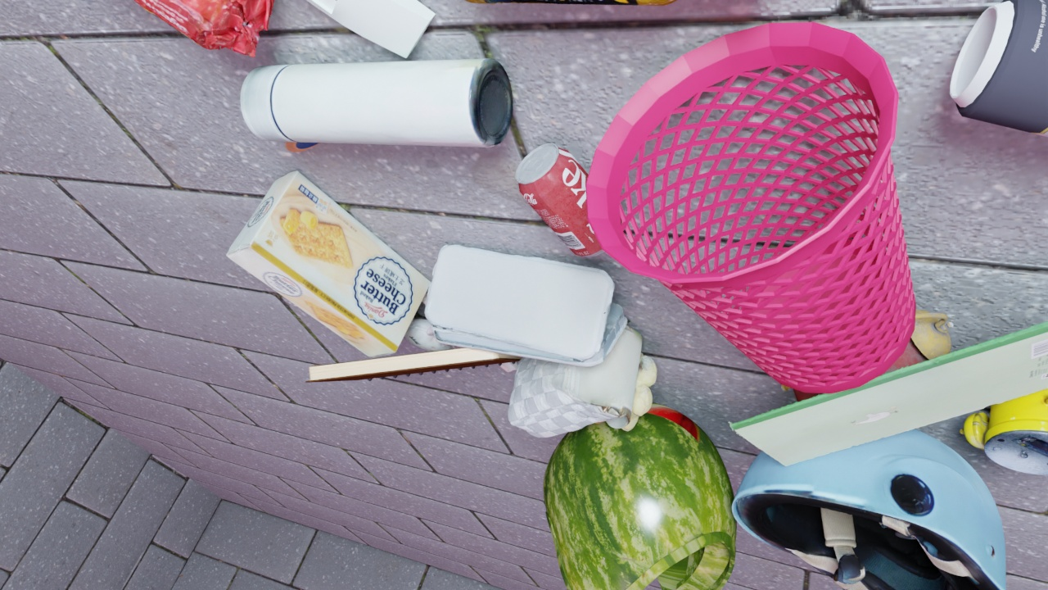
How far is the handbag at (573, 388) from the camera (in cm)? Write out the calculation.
Edges: (508, 417), (657, 372)
Physical size across the line of sight ≈ 17.9 cm
Apparent size = √((657 − 508)² + (417 − 372)²) = 156 px
Focal length ≈ 750 px
Depth = focal length × physical size / apparent size = 750 × 17.9 / 156 = 86.1 cm
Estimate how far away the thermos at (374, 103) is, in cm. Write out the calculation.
Edges: (239, 103), (512, 103)
Physical size across the line of sight ≈ 22.1 cm
Apparent size = 512 − 239 = 273 px
Depth = focal length × physical size / apparent size = 750 × 22.1 / 273 = 60.7 cm
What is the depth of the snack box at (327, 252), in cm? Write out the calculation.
Edges: (255, 208), (412, 322)
Physical size across the line of sight ≈ 21.7 cm
Apparent size = √((412 − 255)² + (322 − 208)²) = 194 px
Depth = focal length × physical size / apparent size = 750 × 21.7 / 194 = 83.9 cm
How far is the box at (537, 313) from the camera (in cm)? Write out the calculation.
Edges: (427, 290), (625, 324)
Physical size across the line of sight ≈ 20.7 cm
Apparent size = √((625 − 427)² + (324 − 290)²) = 201 px
Depth = focal length × physical size / apparent size = 750 × 20.7 / 201 = 77.2 cm
